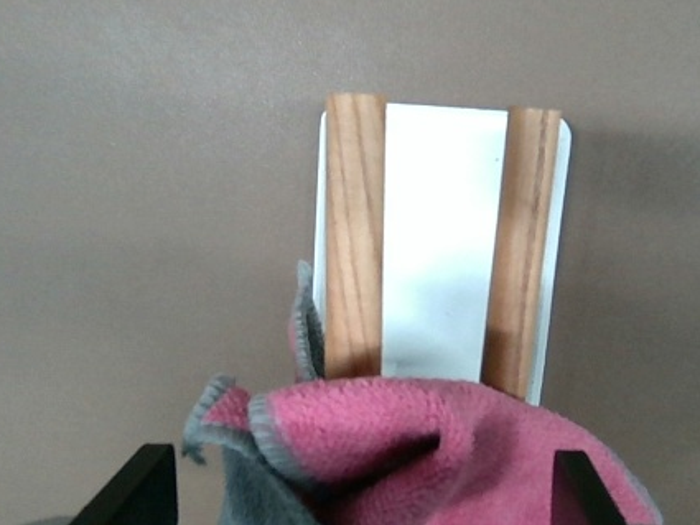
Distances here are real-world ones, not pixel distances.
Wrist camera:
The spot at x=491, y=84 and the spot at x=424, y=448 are 7.0 in apart.
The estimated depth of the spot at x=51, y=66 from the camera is 11.6 in.
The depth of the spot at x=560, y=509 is 5.5 in.
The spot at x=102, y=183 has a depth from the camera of 11.9 in.
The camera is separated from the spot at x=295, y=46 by 10.9 in.
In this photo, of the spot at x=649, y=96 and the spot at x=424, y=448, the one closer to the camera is the spot at x=424, y=448.
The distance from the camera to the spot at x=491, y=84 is 10.5 in.
